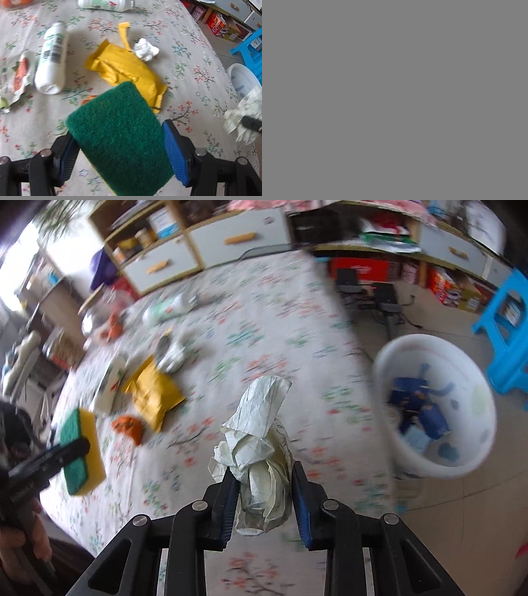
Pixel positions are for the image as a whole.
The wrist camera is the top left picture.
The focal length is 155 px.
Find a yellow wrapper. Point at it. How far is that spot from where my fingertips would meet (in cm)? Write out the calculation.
Where the fingertips would meet: at (122, 124), depth: about 13.1 cm
Yellow wrapper: at (128, 67), depth: about 21.8 cm
Ahead = object depth - fingertip depth = 21.8 - 13.1 = 8.7 cm
Right of the fingertips: about 0.9 cm
Down from the fingertips: about -5.9 cm
Straight-line distance = sqrt(ahead^2 + right^2 + down^2) = sqrt(8.7^2 + 0.9^2 + (-5.9)^2) = 10.6 cm
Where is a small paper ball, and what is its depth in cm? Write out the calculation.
Position in the image: (146, 49)
Edge pixels: (134, 43), (154, 57)
Span in pixels = sqrt((154 - 134)^2 + (57 - 43)^2) = 24 px
Real span: about 3.9 cm
Depth = focal length * real span / span in pixels = 155 * 3.9 / 24 = 25.2 cm
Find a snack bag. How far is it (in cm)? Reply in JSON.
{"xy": [2, 81], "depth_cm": 16.1}
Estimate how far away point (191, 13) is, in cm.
107.4
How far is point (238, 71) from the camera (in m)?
0.39
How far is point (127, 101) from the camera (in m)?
0.11
